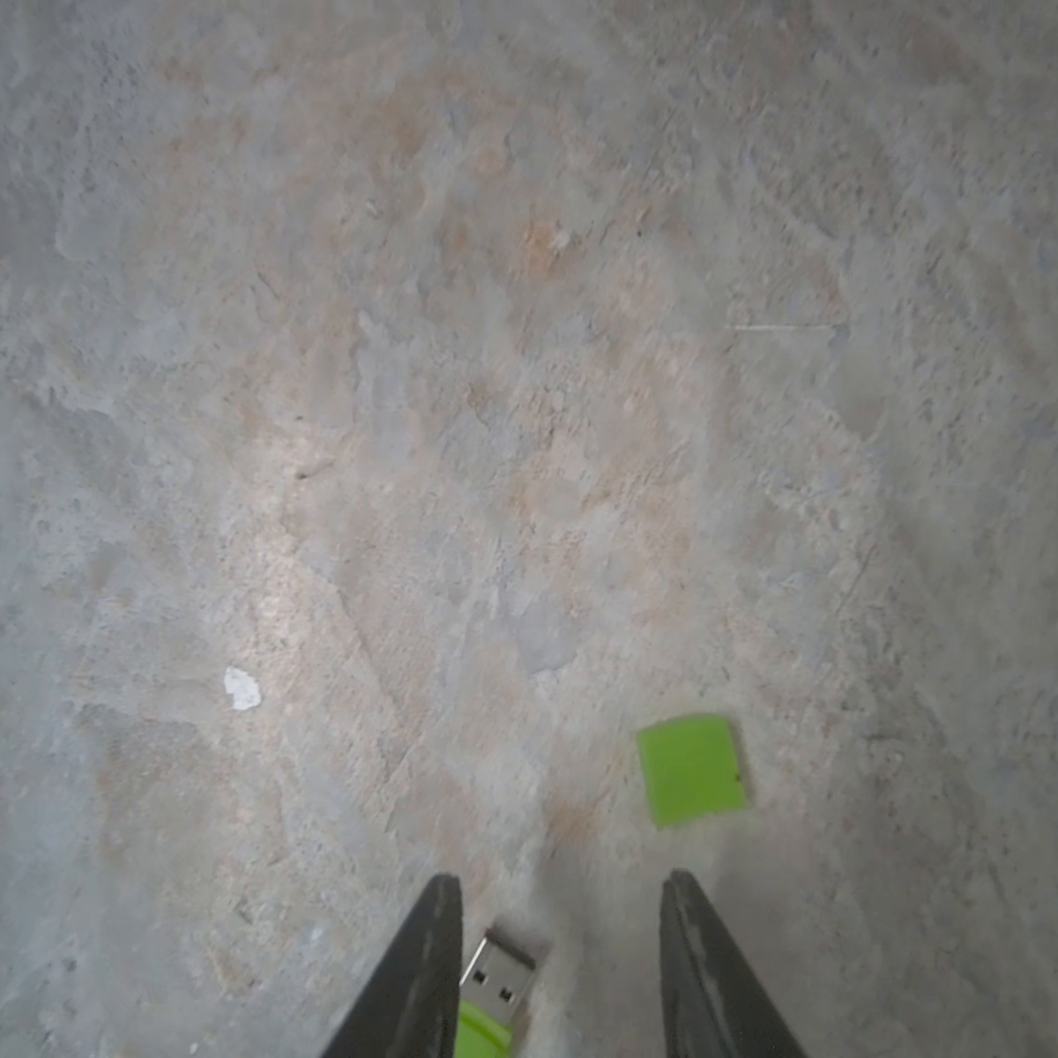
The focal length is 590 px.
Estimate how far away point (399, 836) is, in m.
0.124
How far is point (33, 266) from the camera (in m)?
0.137
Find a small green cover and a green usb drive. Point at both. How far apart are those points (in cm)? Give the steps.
Small green cover: pixel (691, 769), depth ≈ 12.3 cm
Green usb drive: pixel (497, 975), depth ≈ 12.1 cm
Offset across the image ≈ 5.5 cm
Depth offset = 12.3 − 12.1 = 0.2 cm
Total distance = √(offset across the image² + depth offset²) = √(5.5² + 0.2²) = 5.5 cm
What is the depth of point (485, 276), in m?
0.136
